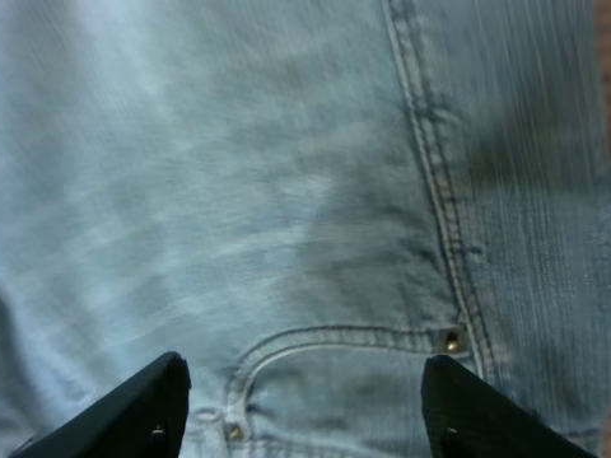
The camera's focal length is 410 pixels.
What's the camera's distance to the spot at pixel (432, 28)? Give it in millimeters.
120 millimeters
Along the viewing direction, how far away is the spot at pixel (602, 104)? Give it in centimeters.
12.1 centimeters
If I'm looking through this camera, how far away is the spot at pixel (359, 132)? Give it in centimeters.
13.5 centimeters
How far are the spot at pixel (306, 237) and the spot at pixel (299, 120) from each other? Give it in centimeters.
4.2 centimeters
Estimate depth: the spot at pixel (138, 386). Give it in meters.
0.075 meters
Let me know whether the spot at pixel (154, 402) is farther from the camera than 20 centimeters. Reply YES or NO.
NO
